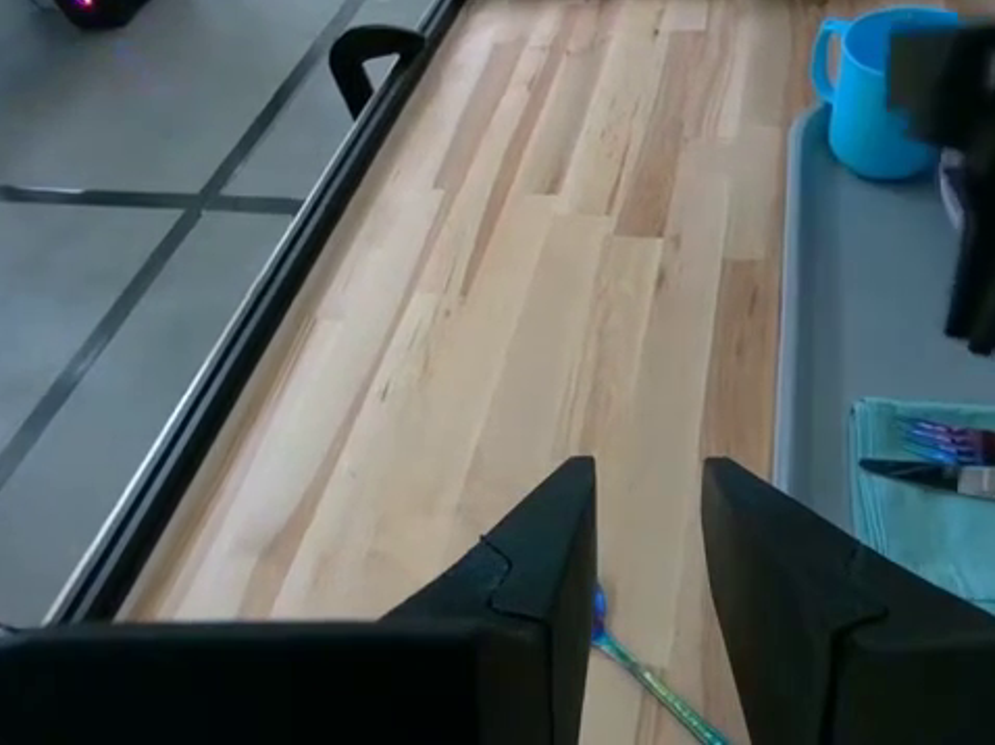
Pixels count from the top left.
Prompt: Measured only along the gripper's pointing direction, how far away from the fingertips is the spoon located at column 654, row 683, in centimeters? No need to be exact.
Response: 16

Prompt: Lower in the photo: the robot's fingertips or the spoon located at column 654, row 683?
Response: the spoon located at column 654, row 683

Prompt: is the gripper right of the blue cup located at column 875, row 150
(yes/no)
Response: no

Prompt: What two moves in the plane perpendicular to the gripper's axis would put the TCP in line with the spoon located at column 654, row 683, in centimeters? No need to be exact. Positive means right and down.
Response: +2, +19

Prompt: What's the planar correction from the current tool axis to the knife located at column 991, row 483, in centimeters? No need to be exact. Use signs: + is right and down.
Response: +20, +12

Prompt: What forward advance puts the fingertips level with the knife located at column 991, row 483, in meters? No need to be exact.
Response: 0.21

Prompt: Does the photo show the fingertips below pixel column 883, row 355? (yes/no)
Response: yes

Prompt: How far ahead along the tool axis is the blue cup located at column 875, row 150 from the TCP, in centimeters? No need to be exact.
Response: 40

